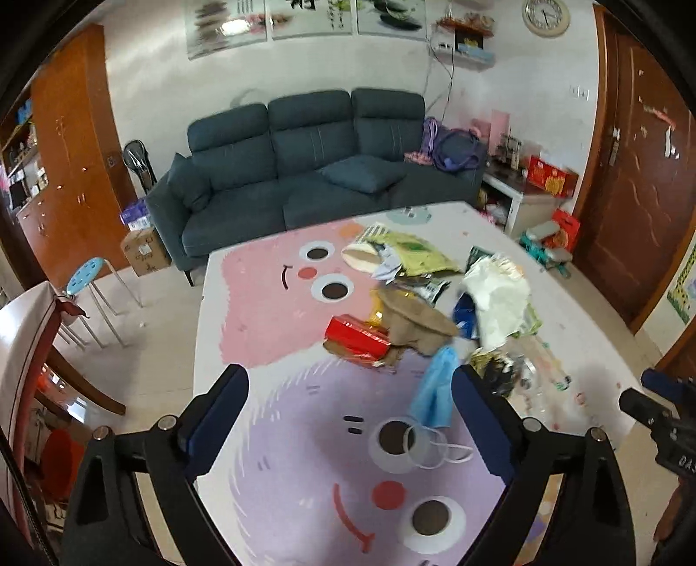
Find a red box. Give the pixel, then the depth in cm.
column 357, row 336, 30.6 centimetres
Which has the lower depth value, the dark blue sofa at column 304, row 173 or point column 247, row 514?
point column 247, row 514
Which is more close to camera, the cartoon-print table at column 270, row 392 or point column 496, row 435?
point column 496, row 435
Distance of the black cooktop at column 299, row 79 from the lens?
not in frame
